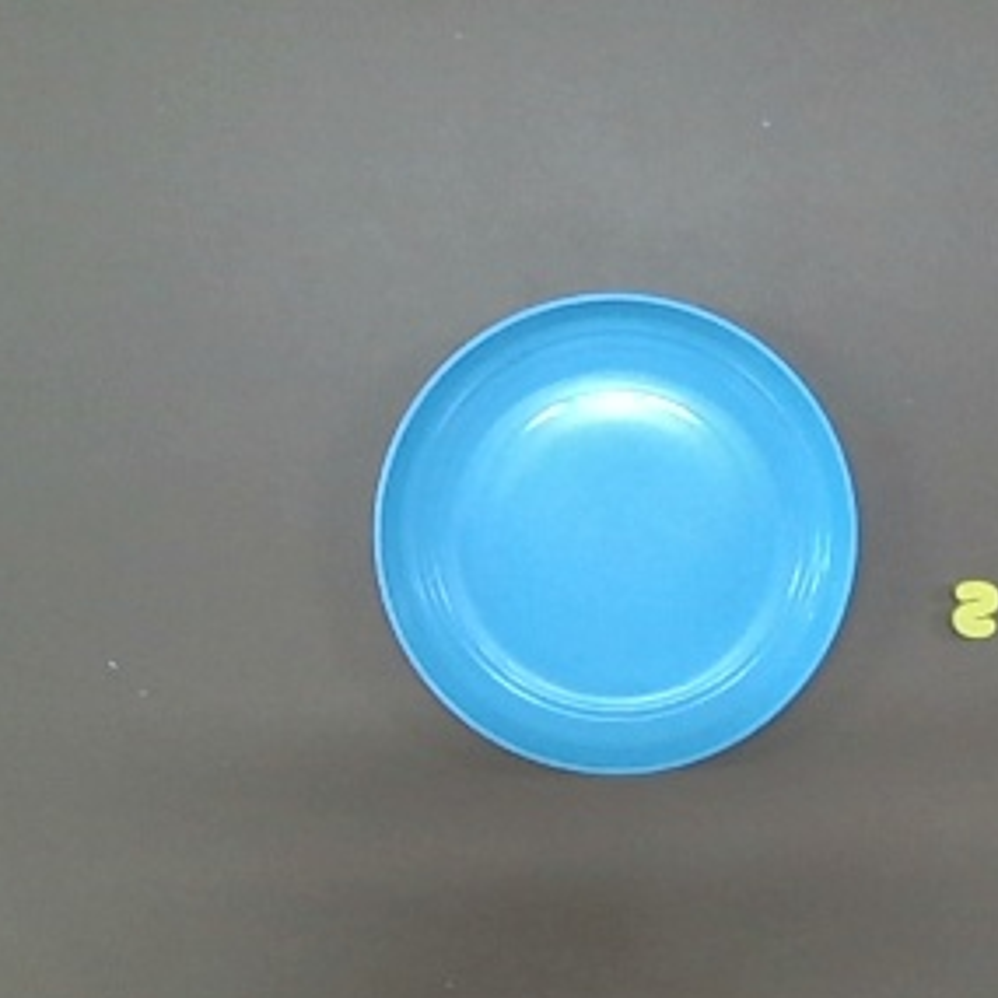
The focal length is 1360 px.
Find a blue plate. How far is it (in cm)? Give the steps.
Location: (614, 491)
Edges: (447, 365), (784, 701)
Apparent size = √((784 - 447)² + (701 - 365)²) = 476 px
Real size ≈ 19.6 cm
Distance from the camera = focal length × real size / apparent size = 1360 × 19.6 / 476 = 56.0 cm
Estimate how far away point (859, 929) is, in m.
0.60
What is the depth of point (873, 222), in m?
0.57
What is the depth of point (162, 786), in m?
0.59
